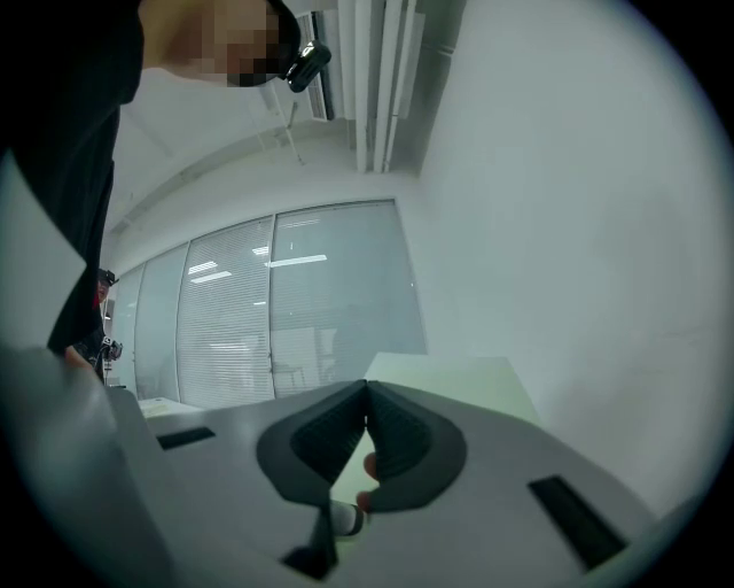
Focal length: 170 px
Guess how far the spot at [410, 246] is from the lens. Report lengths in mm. ~1281 millimetres
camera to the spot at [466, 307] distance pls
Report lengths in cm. ~99 centimetres
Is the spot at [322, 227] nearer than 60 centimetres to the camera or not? no
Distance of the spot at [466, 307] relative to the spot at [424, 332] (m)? ~0.32 metres
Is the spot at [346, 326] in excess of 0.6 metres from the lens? yes
